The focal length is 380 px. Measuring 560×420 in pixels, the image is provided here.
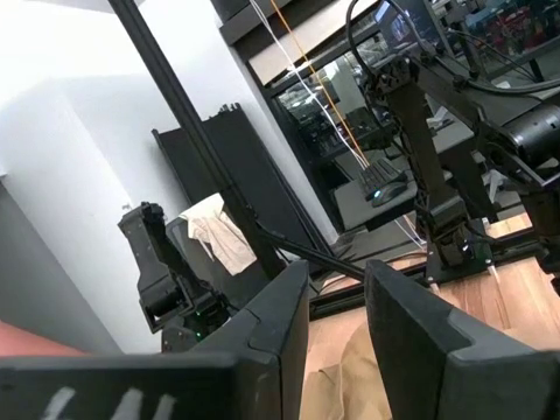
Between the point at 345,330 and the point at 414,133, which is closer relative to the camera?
the point at 414,133

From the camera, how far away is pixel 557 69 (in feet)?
9.229

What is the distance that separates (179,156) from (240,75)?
972 mm

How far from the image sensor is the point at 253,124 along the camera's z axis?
12.080ft

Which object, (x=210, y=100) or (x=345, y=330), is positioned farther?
(x=210, y=100)

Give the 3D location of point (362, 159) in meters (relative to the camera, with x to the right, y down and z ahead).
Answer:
(0.761, -0.467, 3.448)

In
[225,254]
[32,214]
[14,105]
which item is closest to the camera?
[225,254]

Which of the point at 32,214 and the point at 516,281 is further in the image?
the point at 32,214

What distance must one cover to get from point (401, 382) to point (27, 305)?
4108 millimetres

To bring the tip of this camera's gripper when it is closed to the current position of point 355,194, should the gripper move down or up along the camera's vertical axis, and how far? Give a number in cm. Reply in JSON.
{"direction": "up", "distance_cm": 7.9}

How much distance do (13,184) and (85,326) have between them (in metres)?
1.435

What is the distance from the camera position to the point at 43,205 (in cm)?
347.0

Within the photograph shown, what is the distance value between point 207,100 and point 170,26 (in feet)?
2.424

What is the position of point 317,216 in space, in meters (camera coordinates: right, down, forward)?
(0.382, 0.063, 3.744)

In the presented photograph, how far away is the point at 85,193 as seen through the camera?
3273mm

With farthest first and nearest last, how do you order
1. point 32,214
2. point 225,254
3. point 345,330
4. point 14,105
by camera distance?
point 32,214, point 14,105, point 225,254, point 345,330

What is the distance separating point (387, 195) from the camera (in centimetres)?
117.7

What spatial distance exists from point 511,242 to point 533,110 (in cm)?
38.6

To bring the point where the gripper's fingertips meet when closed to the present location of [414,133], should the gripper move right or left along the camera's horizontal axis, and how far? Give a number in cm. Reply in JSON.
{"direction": "right", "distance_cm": 19.8}

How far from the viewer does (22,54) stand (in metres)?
3.044

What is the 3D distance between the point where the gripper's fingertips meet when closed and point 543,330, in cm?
51.2

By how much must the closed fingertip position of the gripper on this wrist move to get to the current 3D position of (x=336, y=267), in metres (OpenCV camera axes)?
(0.101, 0.102, 0.678)

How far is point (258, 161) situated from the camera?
3.565m

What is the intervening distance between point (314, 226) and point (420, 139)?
122.09 inches

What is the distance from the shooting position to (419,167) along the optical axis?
0.621m

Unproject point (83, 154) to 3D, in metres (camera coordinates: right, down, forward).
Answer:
(-1.582, -0.448, 3.160)

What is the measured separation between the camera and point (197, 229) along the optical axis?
2039mm
